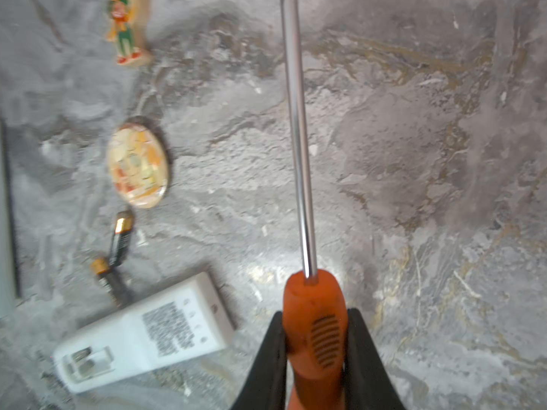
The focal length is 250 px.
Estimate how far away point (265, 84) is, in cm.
14.6
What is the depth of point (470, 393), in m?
0.137
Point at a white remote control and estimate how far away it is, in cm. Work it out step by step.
Position in the image: (175, 327)
Endpoints: (125, 308), (154, 368)
Span in pixels = √((154 − 125)² + (368 − 308)²) = 67 px
Physical span ≈ 4.7 cm
Distance = focal length × physical span / span in pixels = 250 × 4.7 / 67 = 17.5 cm
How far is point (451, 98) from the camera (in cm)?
11.9
